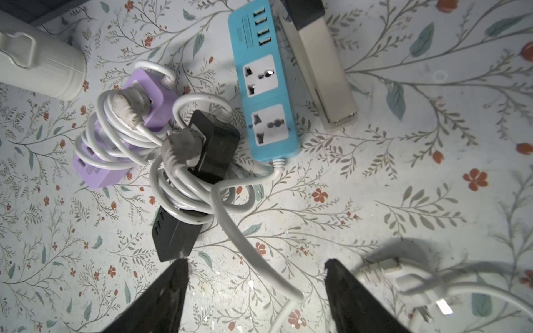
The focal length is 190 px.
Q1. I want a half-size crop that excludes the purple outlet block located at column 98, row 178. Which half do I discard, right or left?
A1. Left

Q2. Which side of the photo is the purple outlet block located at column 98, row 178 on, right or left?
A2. Left

